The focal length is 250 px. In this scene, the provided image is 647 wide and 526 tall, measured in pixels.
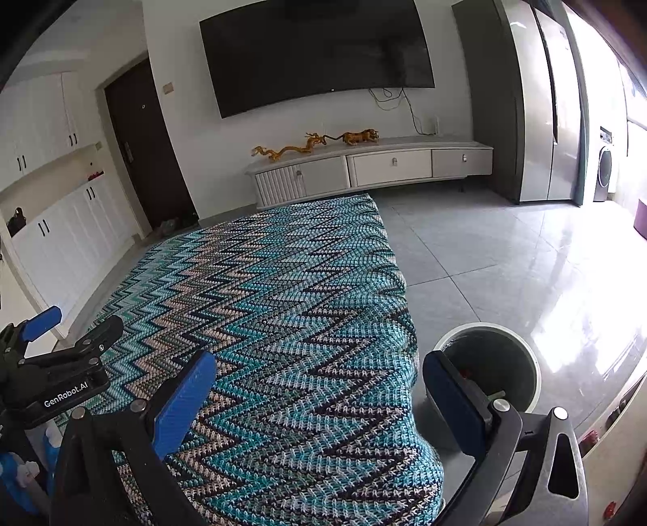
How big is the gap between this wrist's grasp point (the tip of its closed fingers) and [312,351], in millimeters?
117

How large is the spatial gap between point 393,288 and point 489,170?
6.358ft

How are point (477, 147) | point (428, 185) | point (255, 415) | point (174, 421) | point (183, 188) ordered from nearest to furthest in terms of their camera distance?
point (174, 421), point (255, 415), point (477, 147), point (428, 185), point (183, 188)

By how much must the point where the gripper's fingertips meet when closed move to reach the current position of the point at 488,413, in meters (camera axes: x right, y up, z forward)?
(0.055, -0.007, -0.070)

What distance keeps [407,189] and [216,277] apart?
1776 millimetres

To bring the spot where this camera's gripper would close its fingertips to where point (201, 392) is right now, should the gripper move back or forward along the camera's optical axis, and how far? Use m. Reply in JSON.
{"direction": "back", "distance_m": 0.041}

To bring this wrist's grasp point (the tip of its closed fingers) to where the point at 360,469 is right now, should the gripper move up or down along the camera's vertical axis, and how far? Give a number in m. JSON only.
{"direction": "down", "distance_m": 0.102}

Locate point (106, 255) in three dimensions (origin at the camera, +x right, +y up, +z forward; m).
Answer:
(-2.160, 0.267, 1.837)

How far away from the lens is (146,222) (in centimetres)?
238.5

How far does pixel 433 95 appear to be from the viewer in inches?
54.22

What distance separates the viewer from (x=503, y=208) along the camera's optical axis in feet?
4.366

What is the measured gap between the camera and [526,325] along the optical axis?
673 millimetres

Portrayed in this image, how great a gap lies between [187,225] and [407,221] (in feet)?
6.051

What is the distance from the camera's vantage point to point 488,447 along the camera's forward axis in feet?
0.155

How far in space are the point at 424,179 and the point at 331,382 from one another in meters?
1.732

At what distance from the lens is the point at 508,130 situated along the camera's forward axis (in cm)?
114.1

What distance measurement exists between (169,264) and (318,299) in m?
0.369

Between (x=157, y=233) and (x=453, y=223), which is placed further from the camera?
(x=157, y=233)

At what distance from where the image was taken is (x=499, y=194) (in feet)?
4.938

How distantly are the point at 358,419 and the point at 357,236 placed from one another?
0.928ft

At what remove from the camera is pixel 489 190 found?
5.202 feet

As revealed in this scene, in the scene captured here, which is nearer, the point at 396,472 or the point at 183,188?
the point at 396,472

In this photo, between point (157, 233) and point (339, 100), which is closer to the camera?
point (339, 100)

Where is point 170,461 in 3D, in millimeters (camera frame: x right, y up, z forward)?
(-142, -170, 158)

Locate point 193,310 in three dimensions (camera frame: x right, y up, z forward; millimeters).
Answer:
(-183, -41, 330)

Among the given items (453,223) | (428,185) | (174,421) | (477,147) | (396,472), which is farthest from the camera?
(428,185)

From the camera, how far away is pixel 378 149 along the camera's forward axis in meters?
1.417
